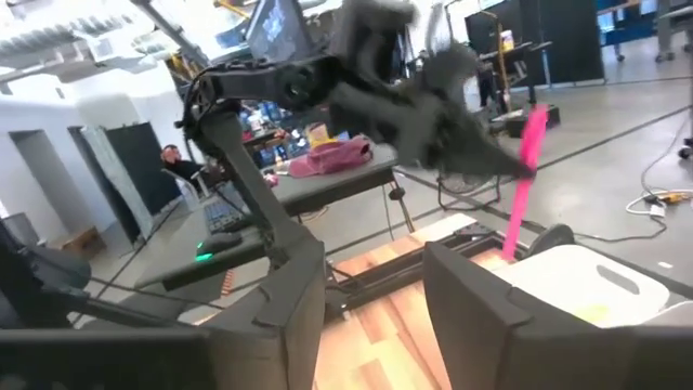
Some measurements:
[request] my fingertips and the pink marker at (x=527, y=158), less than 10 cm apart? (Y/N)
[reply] N
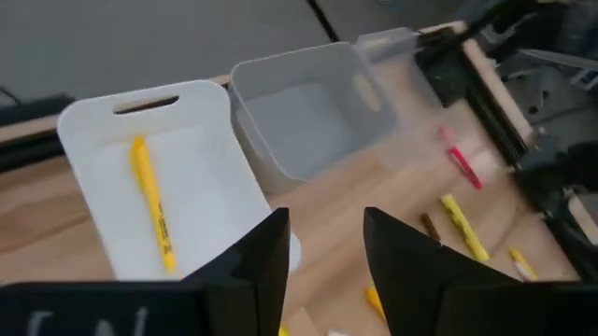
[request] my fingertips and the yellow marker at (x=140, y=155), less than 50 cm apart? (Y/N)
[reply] Y
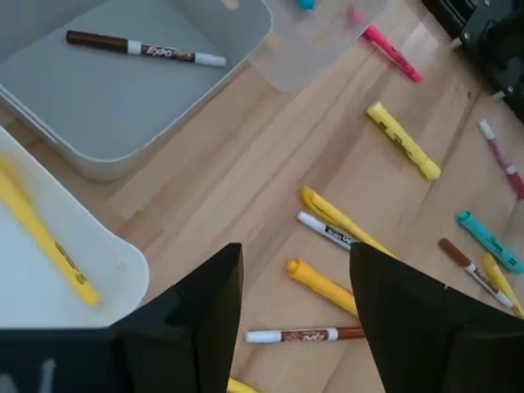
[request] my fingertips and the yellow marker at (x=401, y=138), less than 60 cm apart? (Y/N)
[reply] Y
